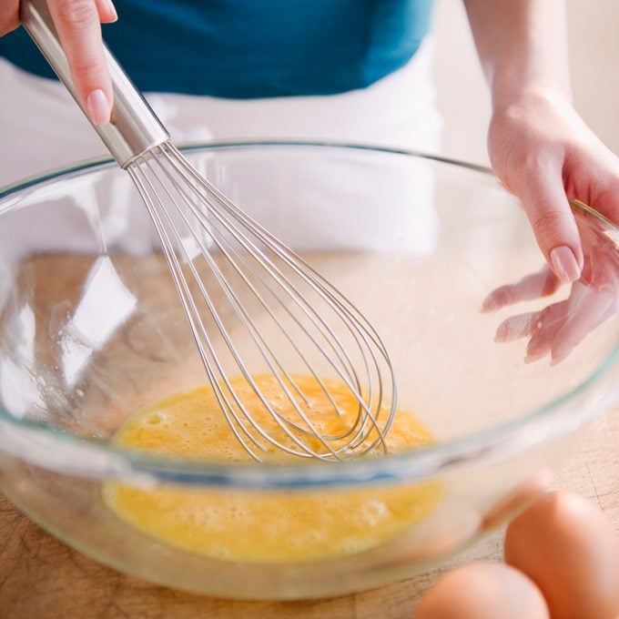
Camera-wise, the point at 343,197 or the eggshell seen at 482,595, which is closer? The eggshell seen at 482,595 sits closer.
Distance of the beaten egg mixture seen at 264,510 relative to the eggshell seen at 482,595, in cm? Around 9 cm, point to point.
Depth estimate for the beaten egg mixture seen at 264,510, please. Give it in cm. It's 53 cm away.
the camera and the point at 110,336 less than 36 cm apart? No.
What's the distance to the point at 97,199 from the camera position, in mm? Approximately 675 mm.
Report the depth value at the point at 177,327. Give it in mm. It's roughly 692 mm from the lens.
